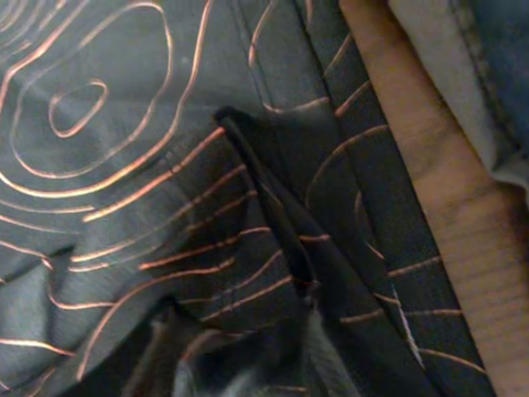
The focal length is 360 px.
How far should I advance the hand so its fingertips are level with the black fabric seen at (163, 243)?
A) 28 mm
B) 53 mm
A
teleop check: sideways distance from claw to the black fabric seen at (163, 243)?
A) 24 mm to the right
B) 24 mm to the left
B
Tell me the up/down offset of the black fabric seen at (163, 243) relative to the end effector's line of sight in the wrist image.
9 mm up.
